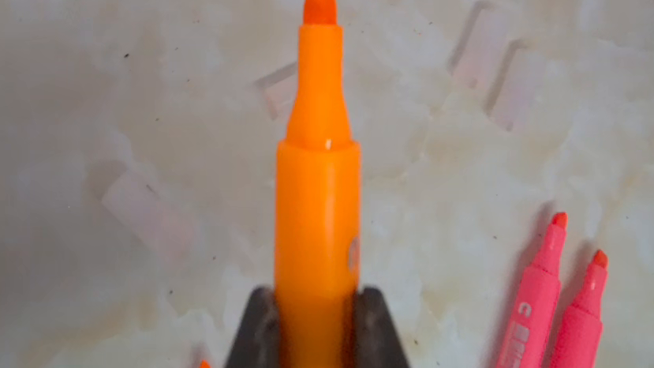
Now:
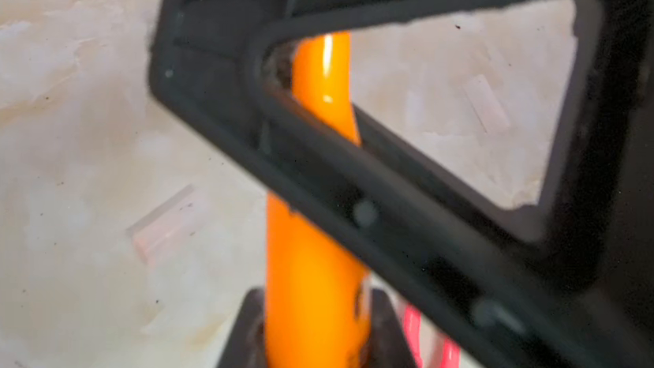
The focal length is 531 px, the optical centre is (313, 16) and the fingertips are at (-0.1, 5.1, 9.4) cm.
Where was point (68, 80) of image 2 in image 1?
out of view
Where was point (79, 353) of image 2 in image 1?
[205, 190]
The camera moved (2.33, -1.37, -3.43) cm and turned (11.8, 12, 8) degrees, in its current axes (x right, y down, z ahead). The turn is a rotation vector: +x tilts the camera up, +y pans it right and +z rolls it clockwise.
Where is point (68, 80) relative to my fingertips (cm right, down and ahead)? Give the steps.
Match in image 1: out of view, so can't triangulate
Depth by eye ≈ 27.4 cm
Right of the camera ≈ -12.6 cm
Down from the camera ≈ 3.1 cm
Offset = (right, down, depth) − fingertips = (-12.6, 3.1, 27.4) − (-0.1, 5.1, 9.4) = (-12.5, -2.0, 18.0) cm
Between the fingers? no
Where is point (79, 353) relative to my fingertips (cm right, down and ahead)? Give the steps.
Match in image 1: (205, 190)
Lens distortion: small
Corrected for the turn = (205, 190) rotated by (-11.8, -12, -8) degrees = (103, 364)
Disparity in x = 103 − 79 = 24 px
Pixels from centre = 103 − 313 = -210 px
Depth = (focal length × move right − pixels from centre × move ahead) / disparity = (531 × 2.33 − (-210) × (-3.43)) / 24 = (1237.23 − 720.3) / 24 = 516.93 / 24 = 21.5 cm
Right of the camera ≈ -9.4 cm
Down from the camera ≈ 12.8 cm
Offset = (right, down, depth) − fingertips = (-9.4, 12.8, 21.5) − (-0.1, 5.1, 9.4) = (-9.3, 7.7, 12.1) cm
Between the fingers? no
